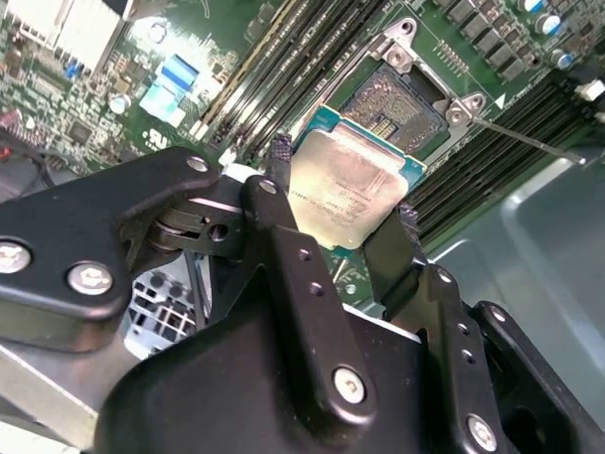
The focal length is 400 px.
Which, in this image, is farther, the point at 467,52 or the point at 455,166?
the point at 455,166

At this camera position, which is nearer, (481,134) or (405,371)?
(405,371)

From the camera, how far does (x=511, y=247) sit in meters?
0.22

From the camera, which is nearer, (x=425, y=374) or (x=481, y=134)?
(x=425, y=374)

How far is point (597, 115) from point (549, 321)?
0.355 feet

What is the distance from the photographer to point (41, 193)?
0.233 feet

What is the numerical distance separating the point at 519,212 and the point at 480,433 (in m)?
0.20

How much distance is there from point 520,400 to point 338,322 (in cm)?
5.7

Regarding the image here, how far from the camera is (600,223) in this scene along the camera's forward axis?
0.19 meters

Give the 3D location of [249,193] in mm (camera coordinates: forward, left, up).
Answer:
(107, 14, 9)

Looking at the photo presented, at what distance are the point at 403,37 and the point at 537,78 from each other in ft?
0.25

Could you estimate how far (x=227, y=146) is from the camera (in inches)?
8.64

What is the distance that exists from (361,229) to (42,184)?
210 mm

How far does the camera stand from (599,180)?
0.670 feet

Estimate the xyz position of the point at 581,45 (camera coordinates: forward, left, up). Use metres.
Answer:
(0.191, -0.138, 0.090)

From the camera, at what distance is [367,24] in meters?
0.19

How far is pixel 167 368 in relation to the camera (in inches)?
2.27

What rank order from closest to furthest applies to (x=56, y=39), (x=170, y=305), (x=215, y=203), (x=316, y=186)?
(x=215, y=203)
(x=316, y=186)
(x=56, y=39)
(x=170, y=305)

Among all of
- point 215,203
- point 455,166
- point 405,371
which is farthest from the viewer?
point 455,166

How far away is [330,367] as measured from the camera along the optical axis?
62 millimetres

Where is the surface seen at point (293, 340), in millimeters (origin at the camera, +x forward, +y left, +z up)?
(68, 2, -19)

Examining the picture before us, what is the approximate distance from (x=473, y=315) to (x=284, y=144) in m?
0.08

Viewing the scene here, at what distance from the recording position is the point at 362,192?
146mm
